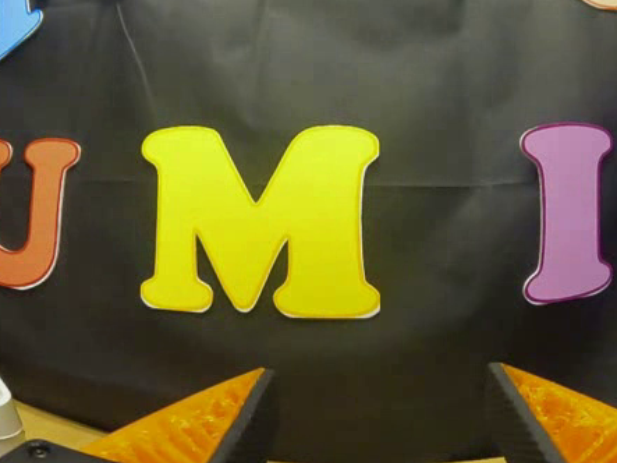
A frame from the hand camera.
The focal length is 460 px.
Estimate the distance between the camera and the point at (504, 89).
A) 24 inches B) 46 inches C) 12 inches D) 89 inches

A

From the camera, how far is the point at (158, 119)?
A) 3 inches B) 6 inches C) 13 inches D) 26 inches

D

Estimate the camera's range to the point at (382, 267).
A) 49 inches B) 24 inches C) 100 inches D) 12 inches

B

